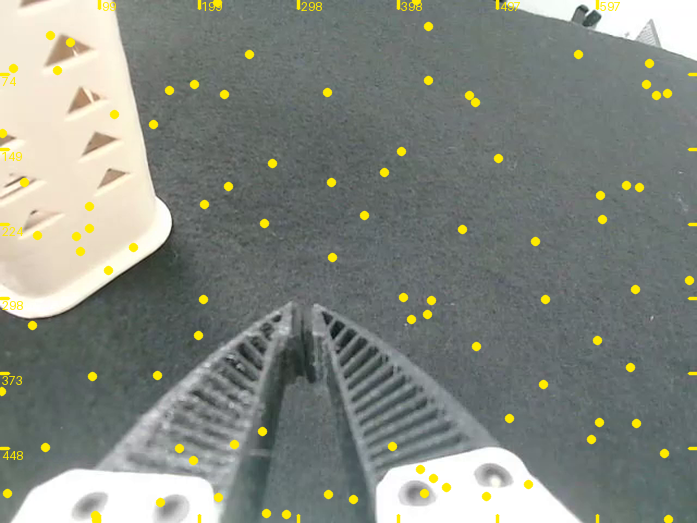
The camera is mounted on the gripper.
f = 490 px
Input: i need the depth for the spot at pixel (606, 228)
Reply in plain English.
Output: Looking through the camera, the spot at pixel (606, 228) is about 9.6 inches away.
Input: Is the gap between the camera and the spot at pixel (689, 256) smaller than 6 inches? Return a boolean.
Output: False
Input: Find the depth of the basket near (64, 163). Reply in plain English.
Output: The estimated depth of the basket near (64, 163) from the camera is 5.9 inches.
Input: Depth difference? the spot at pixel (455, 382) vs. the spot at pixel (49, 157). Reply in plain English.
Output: Behind the spot at pixel (49, 157), at a greater camera distance, sits the spot at pixel (455, 382), by 1.8 inches.
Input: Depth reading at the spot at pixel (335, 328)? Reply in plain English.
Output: The spot at pixel (335, 328) lies at roughly 5.0 inches from the camera.
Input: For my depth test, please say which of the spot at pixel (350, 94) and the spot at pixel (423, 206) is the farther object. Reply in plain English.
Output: Of the spot at pixel (350, 94) and the spot at pixel (423, 206), the camera is farther from the spot at pixel (350, 94).
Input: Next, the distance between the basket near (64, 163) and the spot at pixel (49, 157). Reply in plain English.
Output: The distance of the basket near (64, 163) from the spot at pixel (49, 157) is about 0.2 inches.
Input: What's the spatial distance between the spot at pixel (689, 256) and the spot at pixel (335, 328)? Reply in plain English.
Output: Measured point to point, the spot at pixel (689, 256) and the spot at pixel (335, 328) are 8.0 inches apart.
